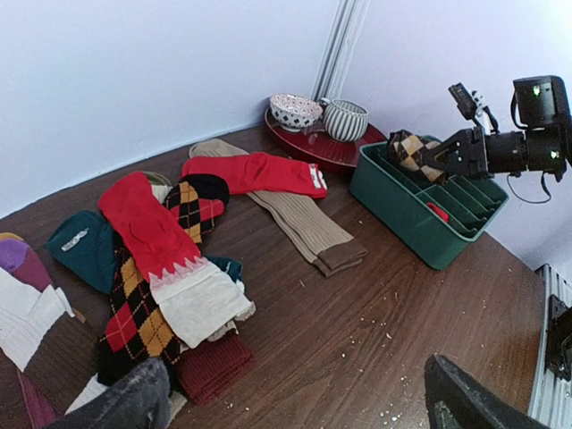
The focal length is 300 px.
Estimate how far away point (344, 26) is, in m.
0.635
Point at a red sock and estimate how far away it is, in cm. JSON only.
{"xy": [256, 172], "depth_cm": 46.3}
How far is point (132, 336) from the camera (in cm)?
24.2
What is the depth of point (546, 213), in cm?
50.9
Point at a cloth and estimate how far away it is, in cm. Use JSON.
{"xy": [80, 245], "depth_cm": 29.5}
